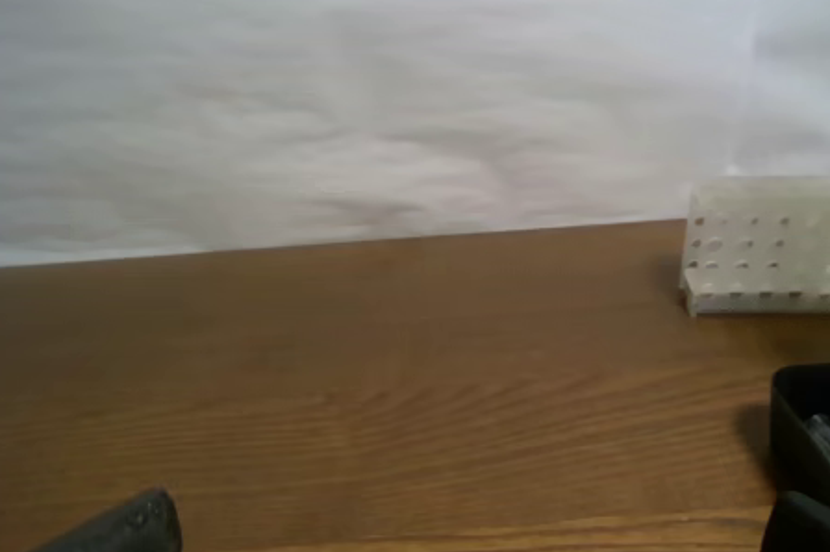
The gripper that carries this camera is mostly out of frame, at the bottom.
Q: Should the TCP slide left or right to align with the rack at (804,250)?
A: right
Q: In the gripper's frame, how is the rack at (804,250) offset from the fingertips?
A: right 23.2 cm / down 8.9 cm / forward 36.6 cm
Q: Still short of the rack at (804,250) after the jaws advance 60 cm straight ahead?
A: no
